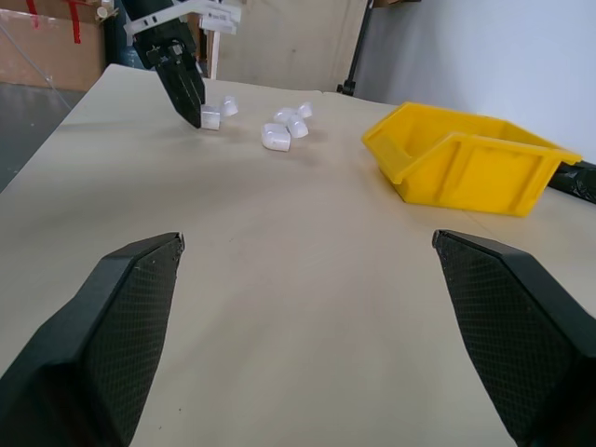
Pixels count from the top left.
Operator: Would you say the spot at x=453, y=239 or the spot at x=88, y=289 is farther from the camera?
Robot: the spot at x=453, y=239
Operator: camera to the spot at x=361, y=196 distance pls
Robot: 360 mm
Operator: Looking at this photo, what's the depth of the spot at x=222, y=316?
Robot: 185 mm
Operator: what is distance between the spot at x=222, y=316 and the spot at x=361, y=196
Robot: 216 mm
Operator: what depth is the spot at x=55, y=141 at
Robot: 335 mm
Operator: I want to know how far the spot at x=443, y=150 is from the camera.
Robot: 332 mm
